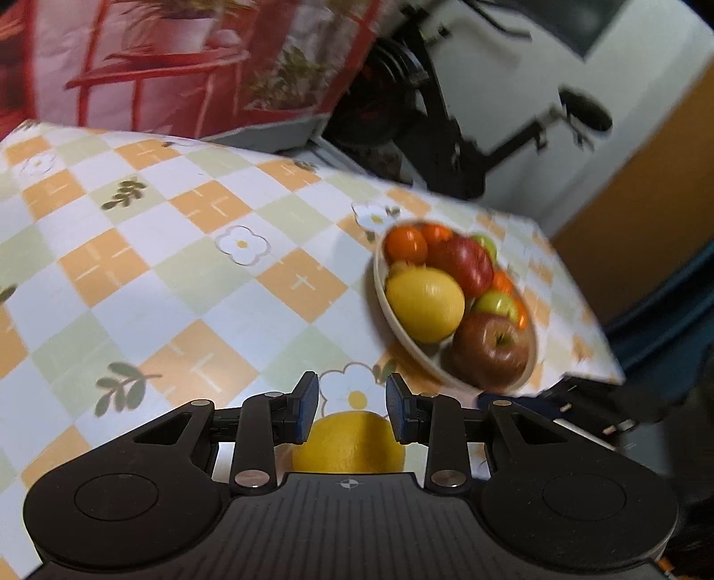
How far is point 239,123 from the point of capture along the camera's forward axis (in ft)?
2.746

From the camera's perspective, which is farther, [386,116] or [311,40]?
[386,116]

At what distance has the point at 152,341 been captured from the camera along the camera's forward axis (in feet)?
0.605

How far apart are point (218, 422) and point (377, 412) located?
0.151m

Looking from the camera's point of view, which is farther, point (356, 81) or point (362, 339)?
point (356, 81)

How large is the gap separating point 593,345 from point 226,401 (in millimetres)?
522

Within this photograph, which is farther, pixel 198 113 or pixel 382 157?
pixel 382 157

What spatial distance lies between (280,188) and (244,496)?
0.312 metres

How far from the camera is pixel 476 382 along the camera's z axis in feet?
0.783

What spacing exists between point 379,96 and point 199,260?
1.165 metres

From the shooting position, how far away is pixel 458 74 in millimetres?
1138

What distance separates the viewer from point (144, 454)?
6.1 cm

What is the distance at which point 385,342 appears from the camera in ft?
0.866

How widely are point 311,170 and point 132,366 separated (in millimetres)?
287

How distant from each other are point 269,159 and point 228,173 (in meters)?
0.061

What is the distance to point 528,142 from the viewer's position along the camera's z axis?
92.2 cm

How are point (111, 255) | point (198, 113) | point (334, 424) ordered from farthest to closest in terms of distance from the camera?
point (198, 113) > point (111, 255) > point (334, 424)

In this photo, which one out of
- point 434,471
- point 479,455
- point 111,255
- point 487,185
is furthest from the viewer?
point 487,185

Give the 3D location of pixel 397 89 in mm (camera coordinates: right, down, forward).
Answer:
(170, -781, 1038)

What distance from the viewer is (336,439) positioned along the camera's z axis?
0.454 feet

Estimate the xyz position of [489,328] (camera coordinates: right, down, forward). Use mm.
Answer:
(105, 20, 237)

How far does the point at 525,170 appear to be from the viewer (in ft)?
4.024

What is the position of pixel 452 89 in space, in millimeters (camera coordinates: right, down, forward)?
(441, -920, 1186)
